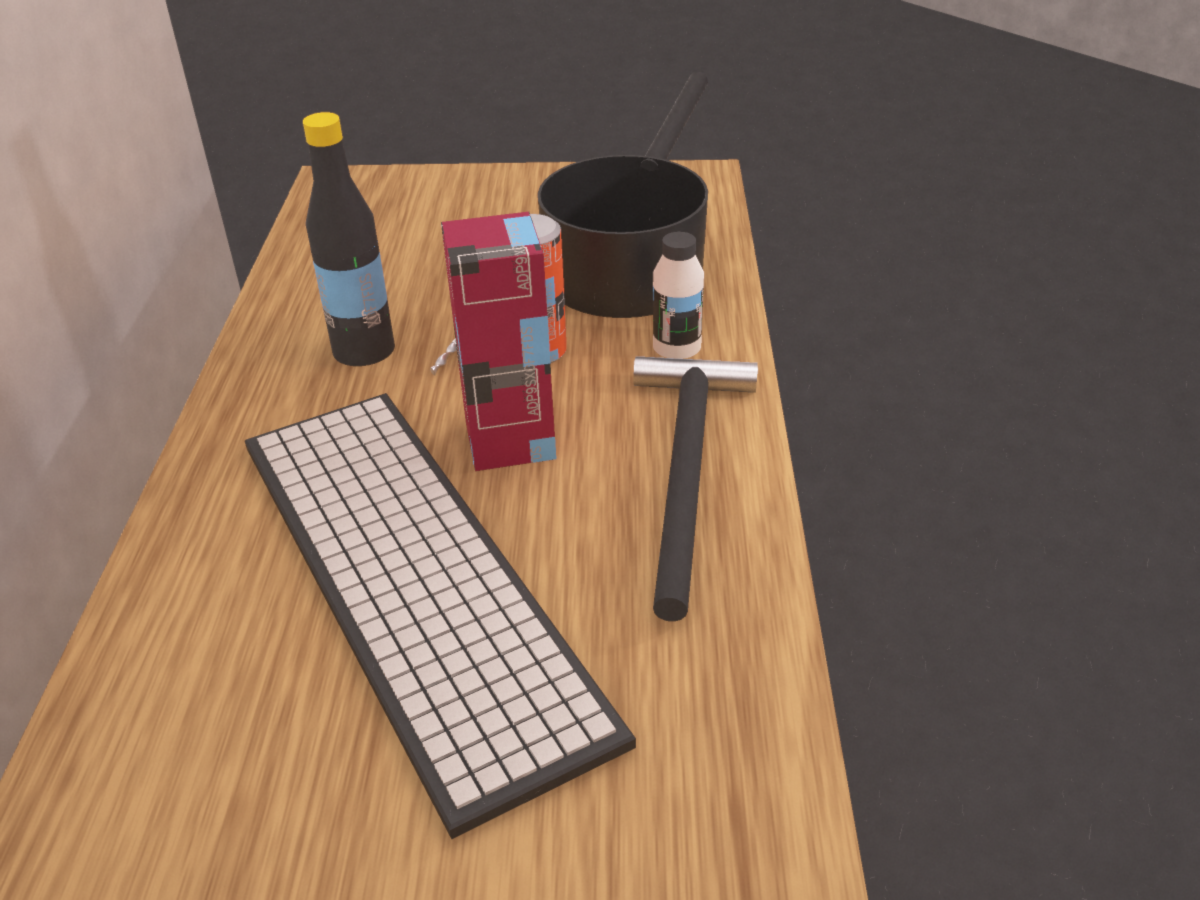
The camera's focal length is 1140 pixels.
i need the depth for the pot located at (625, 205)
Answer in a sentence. The camera depth at the pot located at (625, 205) is 1235 mm.
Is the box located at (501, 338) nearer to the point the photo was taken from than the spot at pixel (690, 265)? yes
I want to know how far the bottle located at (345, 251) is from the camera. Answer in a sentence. The bottle located at (345, 251) appears at a camera distance of 1004 mm.
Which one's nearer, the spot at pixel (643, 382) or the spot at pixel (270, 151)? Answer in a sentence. Of the spot at pixel (643, 382) and the spot at pixel (270, 151), the lower depth value goes to the spot at pixel (643, 382).
